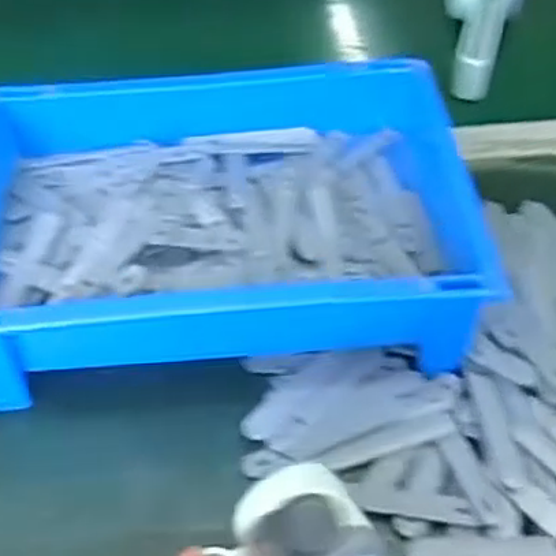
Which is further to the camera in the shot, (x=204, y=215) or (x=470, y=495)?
(x=204, y=215)

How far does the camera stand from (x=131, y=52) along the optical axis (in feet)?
3.87

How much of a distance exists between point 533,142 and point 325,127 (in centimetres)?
17.6

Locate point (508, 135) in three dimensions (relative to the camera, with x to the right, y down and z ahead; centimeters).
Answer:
(18.1, -11.2, 66.8)

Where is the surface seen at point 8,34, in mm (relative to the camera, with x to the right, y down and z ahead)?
(-374, -338, 1125)

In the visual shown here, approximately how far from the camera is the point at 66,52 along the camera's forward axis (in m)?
1.16

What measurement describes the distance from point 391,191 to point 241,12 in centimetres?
65.0

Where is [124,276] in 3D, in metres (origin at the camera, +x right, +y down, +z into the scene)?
(-0.089, -0.001, 0.484)

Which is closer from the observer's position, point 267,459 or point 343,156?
point 267,459

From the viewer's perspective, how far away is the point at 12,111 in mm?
550

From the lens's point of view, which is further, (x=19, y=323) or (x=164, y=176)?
(x=164, y=176)

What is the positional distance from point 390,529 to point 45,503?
19.1 cm

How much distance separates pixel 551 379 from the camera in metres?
0.47

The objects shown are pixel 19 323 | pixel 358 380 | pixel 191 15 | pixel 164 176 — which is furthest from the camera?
pixel 191 15

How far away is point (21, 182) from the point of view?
57.0 centimetres

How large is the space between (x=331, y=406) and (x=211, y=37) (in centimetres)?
79.8

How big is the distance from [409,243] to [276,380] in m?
0.12

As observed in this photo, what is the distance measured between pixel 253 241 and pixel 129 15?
76.8 centimetres

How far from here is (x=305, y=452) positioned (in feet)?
1.53

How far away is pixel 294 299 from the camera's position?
0.47 m

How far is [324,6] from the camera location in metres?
1.10

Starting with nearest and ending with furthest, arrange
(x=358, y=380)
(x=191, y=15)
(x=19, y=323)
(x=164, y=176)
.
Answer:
(x=19, y=323), (x=358, y=380), (x=164, y=176), (x=191, y=15)

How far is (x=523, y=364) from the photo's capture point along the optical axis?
0.49 m
